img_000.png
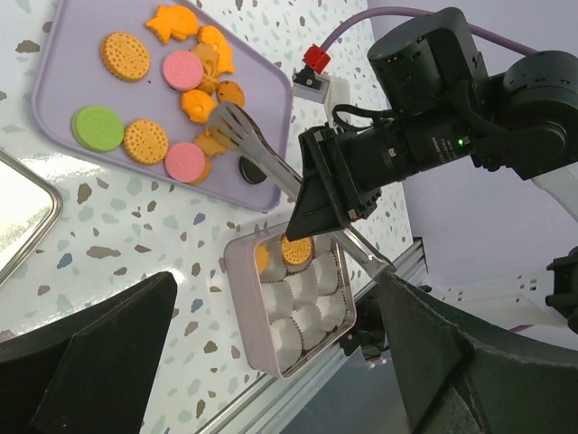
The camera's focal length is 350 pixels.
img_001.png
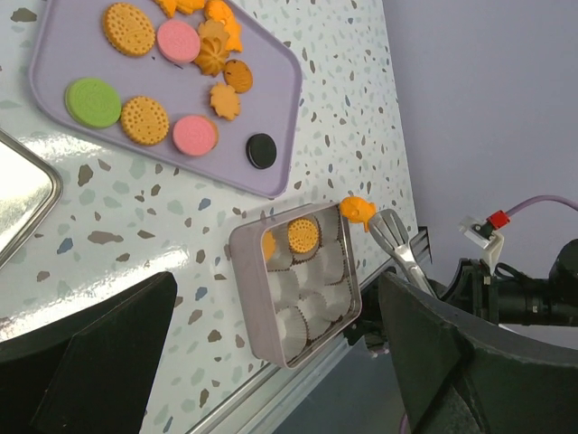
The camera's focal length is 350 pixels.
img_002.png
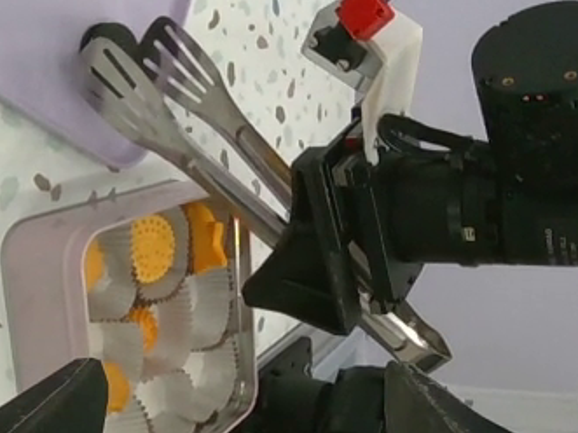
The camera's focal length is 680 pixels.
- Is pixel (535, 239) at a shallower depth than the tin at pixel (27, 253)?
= Yes.
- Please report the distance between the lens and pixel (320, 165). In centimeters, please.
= 32.0
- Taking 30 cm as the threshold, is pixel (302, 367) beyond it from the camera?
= Yes.
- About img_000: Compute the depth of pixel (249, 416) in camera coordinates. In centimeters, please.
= 46.0
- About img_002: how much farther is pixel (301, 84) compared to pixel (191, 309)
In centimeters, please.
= 21.6
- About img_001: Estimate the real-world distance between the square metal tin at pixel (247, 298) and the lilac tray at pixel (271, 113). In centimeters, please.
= 25.2
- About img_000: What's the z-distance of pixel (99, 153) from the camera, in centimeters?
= 34.4
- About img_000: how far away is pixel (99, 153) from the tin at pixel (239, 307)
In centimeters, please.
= 24.1
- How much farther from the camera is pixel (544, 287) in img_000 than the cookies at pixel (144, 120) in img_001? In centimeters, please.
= 6.2
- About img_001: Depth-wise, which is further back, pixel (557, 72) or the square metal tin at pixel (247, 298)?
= pixel (557, 72)
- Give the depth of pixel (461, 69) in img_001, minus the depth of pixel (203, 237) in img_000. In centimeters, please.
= 28.3
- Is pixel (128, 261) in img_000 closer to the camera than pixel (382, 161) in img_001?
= Yes.
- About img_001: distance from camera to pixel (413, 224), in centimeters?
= 83.5
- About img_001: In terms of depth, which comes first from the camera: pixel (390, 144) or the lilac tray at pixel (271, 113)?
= lilac tray at pixel (271, 113)
